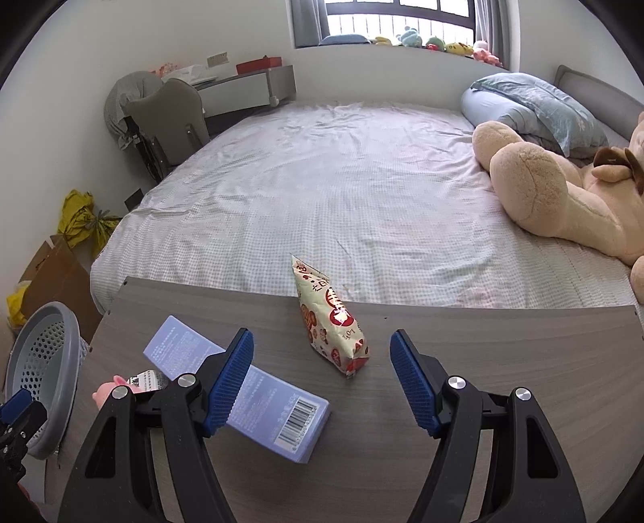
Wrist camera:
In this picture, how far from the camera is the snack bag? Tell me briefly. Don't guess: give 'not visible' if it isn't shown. It's 158 millimetres away.
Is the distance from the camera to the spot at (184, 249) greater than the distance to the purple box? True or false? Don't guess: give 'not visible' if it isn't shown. True.
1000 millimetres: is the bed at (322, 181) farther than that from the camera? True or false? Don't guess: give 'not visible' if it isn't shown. False.
